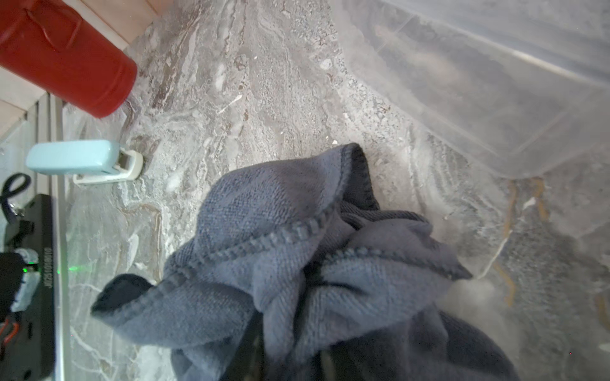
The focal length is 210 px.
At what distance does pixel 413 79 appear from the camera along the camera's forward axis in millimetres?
154

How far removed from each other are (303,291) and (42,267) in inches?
12.03

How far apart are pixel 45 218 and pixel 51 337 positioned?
13.0 centimetres

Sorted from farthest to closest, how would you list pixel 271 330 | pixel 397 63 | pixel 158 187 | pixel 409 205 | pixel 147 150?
pixel 147 150 → pixel 158 187 → pixel 397 63 → pixel 409 205 → pixel 271 330

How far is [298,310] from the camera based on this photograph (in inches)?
2.73

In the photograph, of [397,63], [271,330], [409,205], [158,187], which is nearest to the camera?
[271,330]

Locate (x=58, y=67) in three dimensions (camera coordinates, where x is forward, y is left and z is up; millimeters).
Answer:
(224, 248, 119)

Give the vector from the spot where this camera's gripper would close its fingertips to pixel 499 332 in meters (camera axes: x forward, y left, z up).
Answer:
(0.009, -0.101, -0.015)

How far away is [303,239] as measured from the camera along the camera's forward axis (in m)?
0.069

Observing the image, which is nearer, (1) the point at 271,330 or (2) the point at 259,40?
(1) the point at 271,330

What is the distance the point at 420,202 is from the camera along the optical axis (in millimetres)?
131

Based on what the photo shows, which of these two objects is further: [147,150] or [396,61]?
[147,150]

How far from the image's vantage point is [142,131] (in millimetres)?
247

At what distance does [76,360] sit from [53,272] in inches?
3.55

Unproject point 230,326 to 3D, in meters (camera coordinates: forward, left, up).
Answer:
(0.078, 0.022, -0.047)

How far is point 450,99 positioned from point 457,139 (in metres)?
0.028

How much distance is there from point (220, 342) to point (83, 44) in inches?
12.74

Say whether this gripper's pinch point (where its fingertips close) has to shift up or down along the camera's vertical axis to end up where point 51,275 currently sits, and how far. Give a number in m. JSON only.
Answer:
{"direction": "down", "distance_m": 0.035}

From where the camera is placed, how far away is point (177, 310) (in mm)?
75

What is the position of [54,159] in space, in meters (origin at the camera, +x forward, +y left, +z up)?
(0.211, 0.236, 0.026)

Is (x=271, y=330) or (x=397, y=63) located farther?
(x=397, y=63)

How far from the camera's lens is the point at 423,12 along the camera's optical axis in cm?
16.6

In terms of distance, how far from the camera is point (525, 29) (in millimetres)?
137

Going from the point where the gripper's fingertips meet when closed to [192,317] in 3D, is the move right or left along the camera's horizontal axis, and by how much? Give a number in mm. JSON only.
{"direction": "left", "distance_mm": 36}

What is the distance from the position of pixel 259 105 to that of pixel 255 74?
3.6 cm

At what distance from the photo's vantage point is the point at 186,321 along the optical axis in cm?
7.6

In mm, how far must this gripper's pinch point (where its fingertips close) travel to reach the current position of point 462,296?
91
